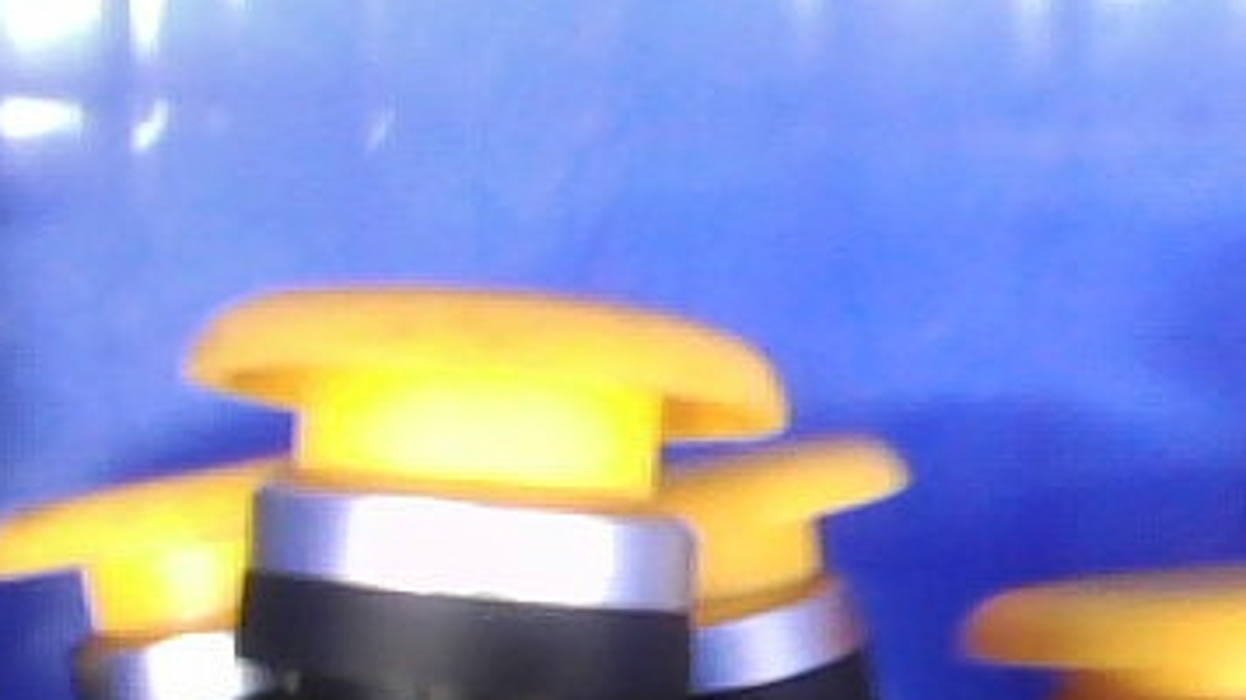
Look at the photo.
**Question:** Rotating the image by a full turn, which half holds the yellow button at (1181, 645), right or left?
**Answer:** Right

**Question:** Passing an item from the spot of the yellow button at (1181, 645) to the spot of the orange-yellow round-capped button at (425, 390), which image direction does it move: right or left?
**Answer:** Left

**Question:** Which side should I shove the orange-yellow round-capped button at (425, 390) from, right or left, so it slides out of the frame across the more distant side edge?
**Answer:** Left

